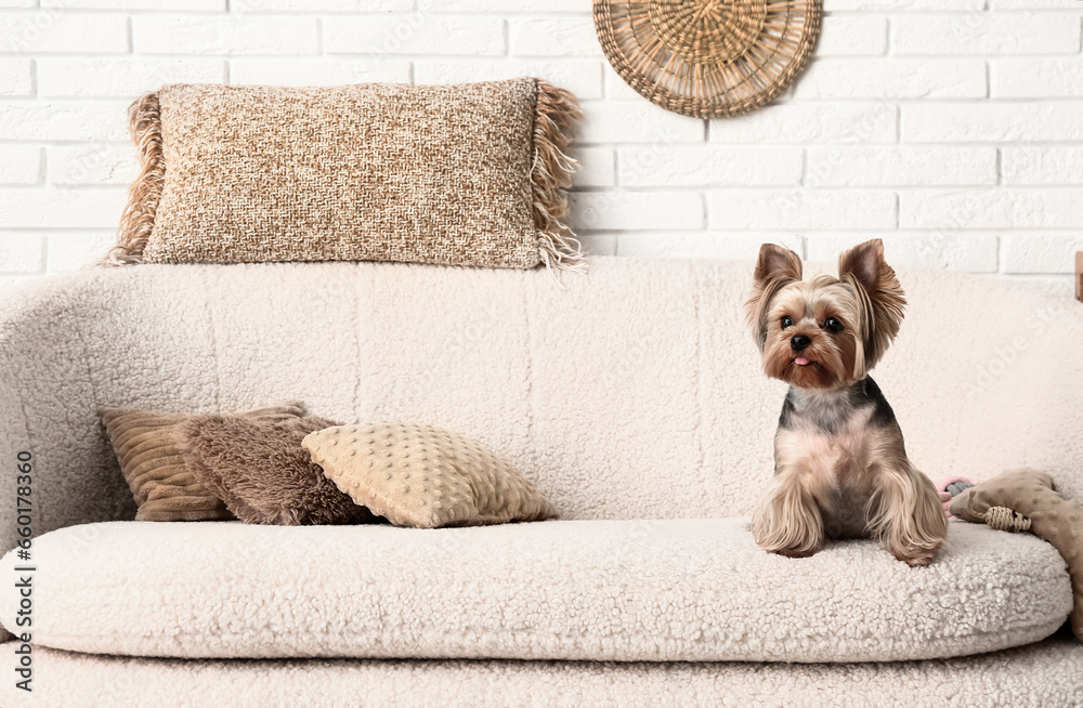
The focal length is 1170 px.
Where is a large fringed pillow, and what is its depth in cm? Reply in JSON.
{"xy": [354, 175], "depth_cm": 167.5}
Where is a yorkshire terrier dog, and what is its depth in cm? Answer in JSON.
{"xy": [836, 411], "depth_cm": 120.1}
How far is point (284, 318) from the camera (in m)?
1.66
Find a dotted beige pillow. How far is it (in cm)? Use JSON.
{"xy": [425, 475], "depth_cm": 132.4}
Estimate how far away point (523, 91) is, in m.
1.74
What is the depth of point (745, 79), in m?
1.78
